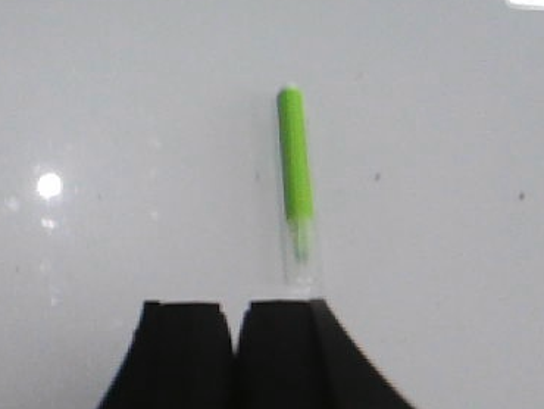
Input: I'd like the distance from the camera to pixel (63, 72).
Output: about 456mm
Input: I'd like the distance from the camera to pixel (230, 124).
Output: about 443mm
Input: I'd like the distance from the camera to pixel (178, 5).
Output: about 493mm
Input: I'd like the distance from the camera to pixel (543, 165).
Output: about 441mm
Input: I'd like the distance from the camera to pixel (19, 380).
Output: about 356mm
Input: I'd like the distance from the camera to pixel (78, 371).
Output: about 360mm
